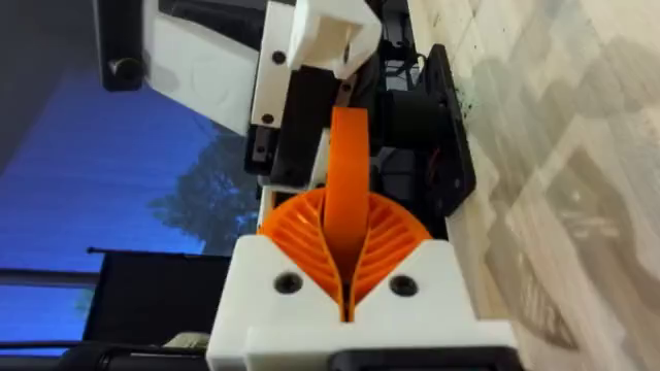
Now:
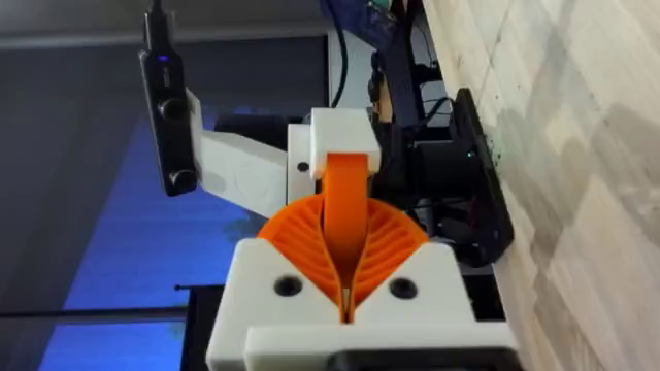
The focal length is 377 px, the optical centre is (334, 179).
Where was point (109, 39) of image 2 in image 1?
out of view
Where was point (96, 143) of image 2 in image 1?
[11, 81]
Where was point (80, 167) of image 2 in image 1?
out of view
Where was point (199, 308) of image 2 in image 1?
[112, 275]
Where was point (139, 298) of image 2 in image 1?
[44, 258]
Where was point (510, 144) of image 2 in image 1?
[484, 94]
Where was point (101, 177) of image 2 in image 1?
[13, 120]
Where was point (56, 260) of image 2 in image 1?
out of view
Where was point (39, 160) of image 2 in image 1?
out of view
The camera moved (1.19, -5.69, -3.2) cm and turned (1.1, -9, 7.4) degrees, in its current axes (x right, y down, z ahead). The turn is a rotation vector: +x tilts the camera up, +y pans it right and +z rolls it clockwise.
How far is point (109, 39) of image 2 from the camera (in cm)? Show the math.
Same point in image 1: out of view, so can't triangulate
Depth by eye ~ 230.9 cm
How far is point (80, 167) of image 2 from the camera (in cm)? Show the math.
Same point in image 1: out of view, so can't triangulate
Depth by eye ~ 198.9 cm
